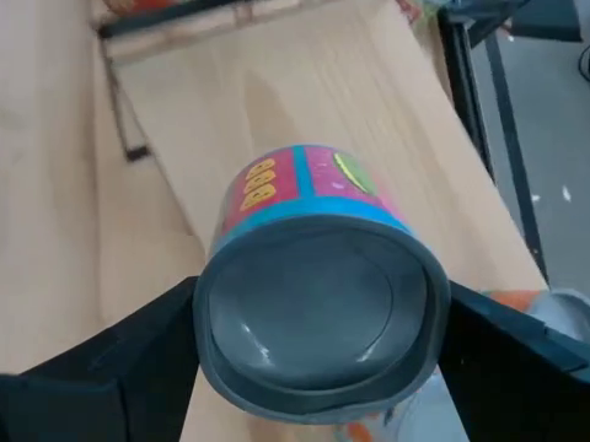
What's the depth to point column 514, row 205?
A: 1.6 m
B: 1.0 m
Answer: A
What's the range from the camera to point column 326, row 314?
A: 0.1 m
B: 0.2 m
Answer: A
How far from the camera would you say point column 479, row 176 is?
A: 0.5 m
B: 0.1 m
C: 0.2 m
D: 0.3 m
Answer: D
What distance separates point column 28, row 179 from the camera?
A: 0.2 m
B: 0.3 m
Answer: B
